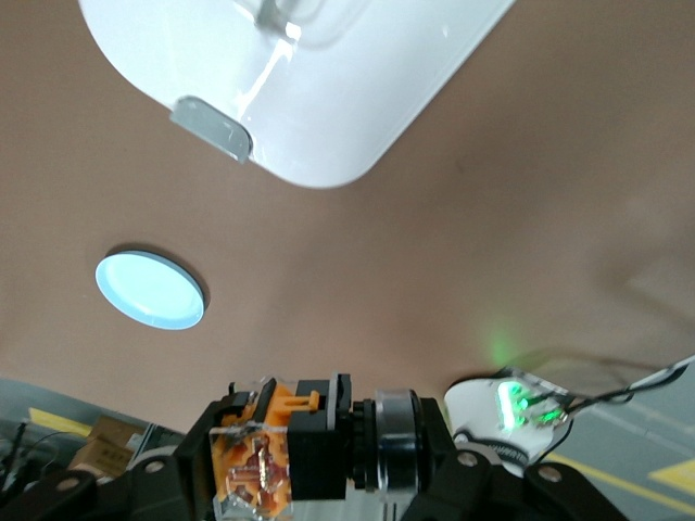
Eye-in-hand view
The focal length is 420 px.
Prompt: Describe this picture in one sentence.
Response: A camera on a gripper looks over a brown surface holding a pale blue disc and a large glossy white piece with a grey clip, with black and orange mechanical parts along the bottom edge.

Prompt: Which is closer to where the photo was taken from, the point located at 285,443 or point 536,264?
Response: I'd say the point located at 285,443.

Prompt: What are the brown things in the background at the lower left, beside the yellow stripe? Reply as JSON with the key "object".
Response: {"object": "cardboard boxes"}

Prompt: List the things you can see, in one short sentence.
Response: I can see a pale blue disc, a glossy white piece with a grey clip, black and orange gripper parts, a white device with green lights, cables, cardboard boxes and yellow floor markings.

